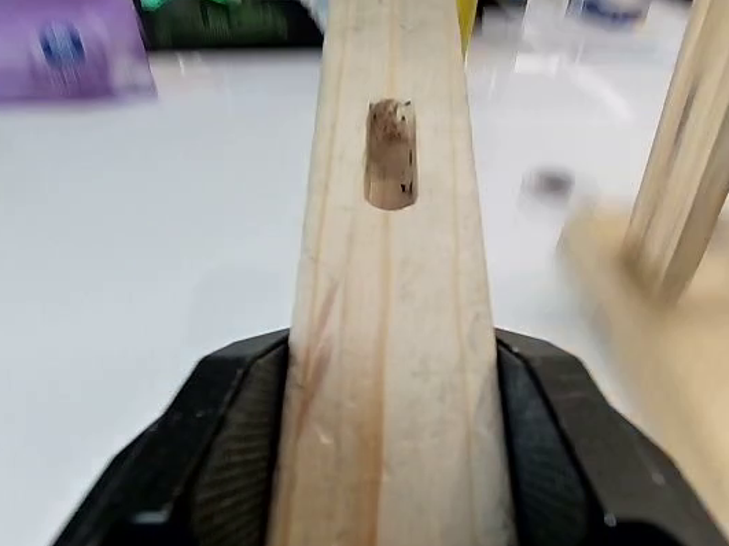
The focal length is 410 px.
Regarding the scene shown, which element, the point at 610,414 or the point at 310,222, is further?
the point at 310,222

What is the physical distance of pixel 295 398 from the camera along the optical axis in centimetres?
7.6

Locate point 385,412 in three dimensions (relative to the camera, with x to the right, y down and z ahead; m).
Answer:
(0.004, 0.025, 0.072)

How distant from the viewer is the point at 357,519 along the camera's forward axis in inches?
2.52

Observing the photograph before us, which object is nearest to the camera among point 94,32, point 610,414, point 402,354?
point 610,414

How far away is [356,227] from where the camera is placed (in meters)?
0.10

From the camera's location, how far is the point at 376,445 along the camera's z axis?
70 mm

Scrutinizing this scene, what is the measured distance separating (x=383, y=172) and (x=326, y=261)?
30 millimetres

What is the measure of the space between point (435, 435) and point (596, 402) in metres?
0.03

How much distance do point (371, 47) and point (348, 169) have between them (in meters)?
0.05

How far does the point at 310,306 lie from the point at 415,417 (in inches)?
1.20

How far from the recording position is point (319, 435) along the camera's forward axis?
7.1 centimetres

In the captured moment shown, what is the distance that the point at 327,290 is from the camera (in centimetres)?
8.6

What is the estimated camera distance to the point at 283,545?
0.202ft

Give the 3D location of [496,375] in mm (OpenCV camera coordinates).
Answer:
(24, 19, 74)

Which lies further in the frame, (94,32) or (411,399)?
(94,32)

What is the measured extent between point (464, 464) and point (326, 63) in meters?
0.11

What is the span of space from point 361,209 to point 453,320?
0.04m

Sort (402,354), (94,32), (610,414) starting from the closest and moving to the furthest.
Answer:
1. (610,414)
2. (402,354)
3. (94,32)

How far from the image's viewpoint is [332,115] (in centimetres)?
11.6

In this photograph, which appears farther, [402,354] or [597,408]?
[402,354]

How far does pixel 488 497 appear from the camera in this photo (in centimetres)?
6.3

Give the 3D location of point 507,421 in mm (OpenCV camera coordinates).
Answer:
(25, 26, 69)
